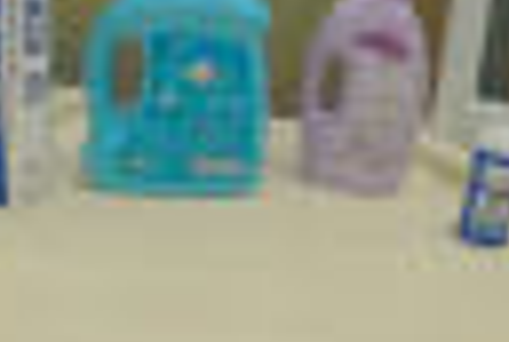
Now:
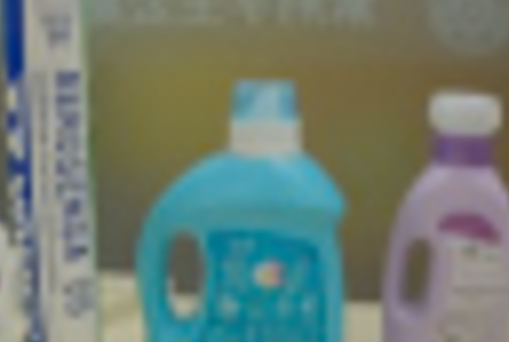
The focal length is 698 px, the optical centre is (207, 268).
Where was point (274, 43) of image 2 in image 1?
out of view
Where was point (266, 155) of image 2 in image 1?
out of view
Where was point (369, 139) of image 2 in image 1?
out of view
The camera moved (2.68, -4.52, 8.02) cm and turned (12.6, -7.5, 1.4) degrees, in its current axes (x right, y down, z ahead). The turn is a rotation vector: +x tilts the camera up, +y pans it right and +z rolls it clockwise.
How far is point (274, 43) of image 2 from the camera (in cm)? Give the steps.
Same point in image 1: out of view, so can't triangulate
Estimated depth ≈ 87.7 cm
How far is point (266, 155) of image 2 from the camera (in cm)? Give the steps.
Same point in image 1: out of view, so can't triangulate
Estimated depth ≈ 56.3 cm
